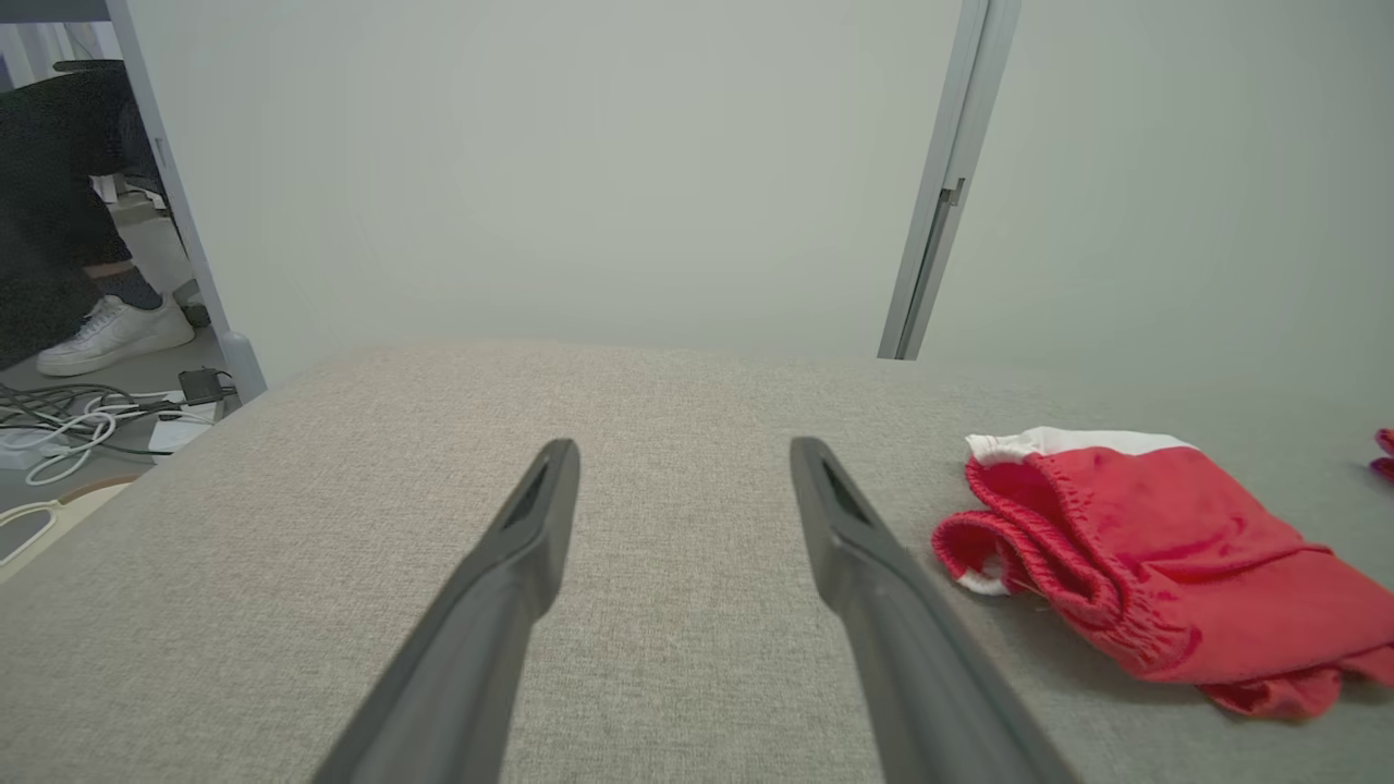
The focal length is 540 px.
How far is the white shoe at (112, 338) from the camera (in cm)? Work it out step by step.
Actual size ≈ 13.8 cm
Edges: (101, 300), (119, 362)
Size in pixels = √((119 - 101)² + (362 - 300)²) = 65 px
Depth = focal length × actual size / size in pixels = 540 × 13.8 / 65 = 114.6 cm
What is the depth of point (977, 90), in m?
0.62
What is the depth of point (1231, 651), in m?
0.19
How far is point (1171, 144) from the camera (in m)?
0.64
